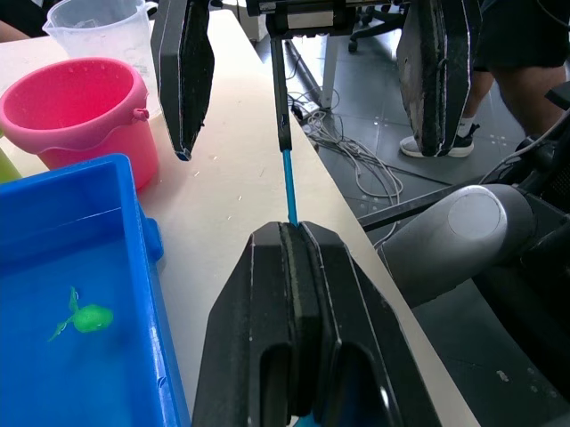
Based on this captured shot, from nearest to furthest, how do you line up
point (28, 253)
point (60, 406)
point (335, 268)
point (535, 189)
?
point (335, 268) → point (60, 406) → point (28, 253) → point (535, 189)

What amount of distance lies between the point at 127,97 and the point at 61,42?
7.28 inches

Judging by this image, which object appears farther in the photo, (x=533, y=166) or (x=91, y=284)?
(x=533, y=166)

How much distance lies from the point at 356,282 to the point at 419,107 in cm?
6.1

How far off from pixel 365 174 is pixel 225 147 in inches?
40.08

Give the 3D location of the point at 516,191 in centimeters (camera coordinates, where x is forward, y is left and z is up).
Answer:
(37.6, -25.3, 2.4)

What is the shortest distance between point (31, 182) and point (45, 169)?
13.8 centimetres

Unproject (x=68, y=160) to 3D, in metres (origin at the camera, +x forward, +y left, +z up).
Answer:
(0.278, 0.174, 0.043)

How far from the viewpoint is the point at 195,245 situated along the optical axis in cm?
29.8

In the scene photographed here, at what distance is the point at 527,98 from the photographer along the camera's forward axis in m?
0.84

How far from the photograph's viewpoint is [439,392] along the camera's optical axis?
0.22 meters

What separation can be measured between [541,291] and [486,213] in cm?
9.9

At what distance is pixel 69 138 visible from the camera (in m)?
0.27

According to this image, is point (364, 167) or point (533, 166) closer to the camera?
point (533, 166)

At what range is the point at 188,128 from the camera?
10.7 centimetres

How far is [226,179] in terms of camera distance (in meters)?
0.35

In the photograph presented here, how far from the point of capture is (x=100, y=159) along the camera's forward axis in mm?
258

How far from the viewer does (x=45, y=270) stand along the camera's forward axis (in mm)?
273

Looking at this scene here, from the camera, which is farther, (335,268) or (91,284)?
(91,284)

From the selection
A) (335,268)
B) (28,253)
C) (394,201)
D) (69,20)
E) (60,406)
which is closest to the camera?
(335,268)

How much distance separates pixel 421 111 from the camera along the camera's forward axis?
98 mm

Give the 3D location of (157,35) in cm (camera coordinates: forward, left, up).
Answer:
(10.3, 3.8, 5.3)

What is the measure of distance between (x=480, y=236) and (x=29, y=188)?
0.41m
